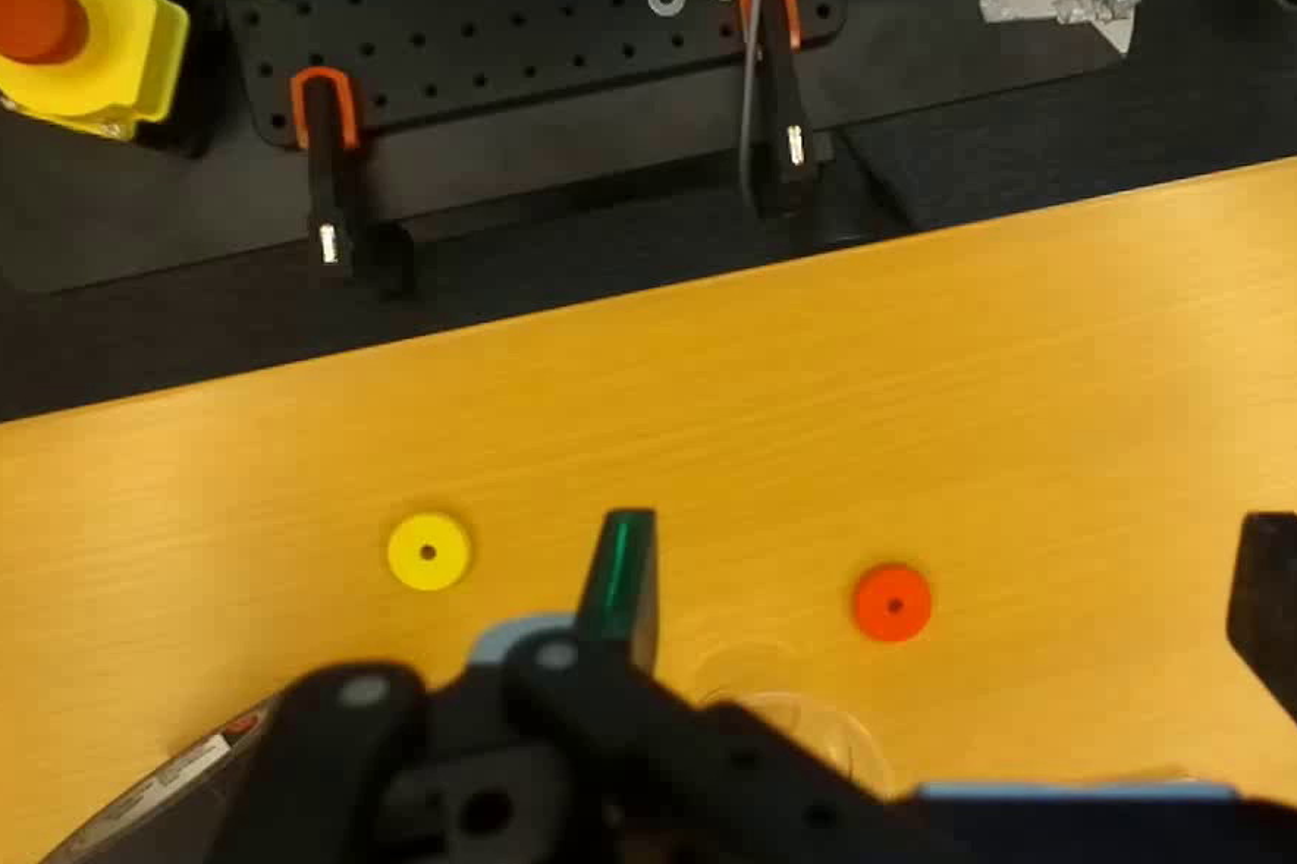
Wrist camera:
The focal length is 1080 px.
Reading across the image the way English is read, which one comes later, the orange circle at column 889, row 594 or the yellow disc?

the orange circle

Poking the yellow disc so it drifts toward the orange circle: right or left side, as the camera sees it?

left

